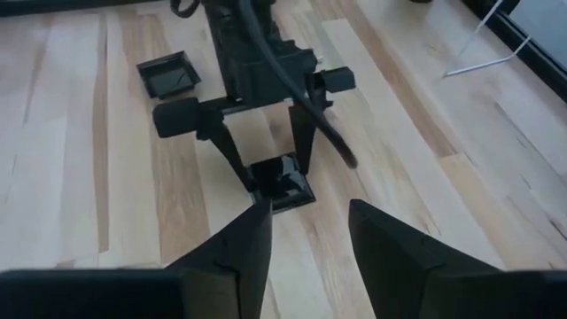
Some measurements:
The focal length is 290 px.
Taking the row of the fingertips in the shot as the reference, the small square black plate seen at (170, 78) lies above it.
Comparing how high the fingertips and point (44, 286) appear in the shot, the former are higher.
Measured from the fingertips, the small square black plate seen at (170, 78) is 32 cm away.
